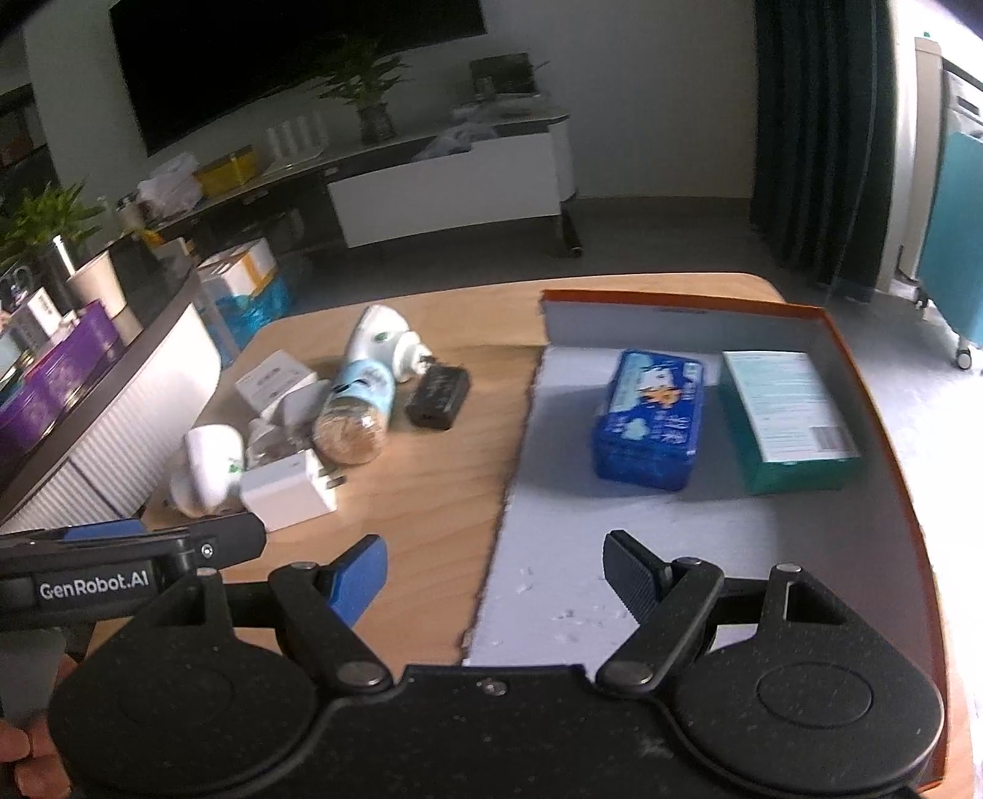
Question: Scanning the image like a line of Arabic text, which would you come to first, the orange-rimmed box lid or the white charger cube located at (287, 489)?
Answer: the orange-rimmed box lid

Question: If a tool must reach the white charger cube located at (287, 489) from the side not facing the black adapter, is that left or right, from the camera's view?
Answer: left

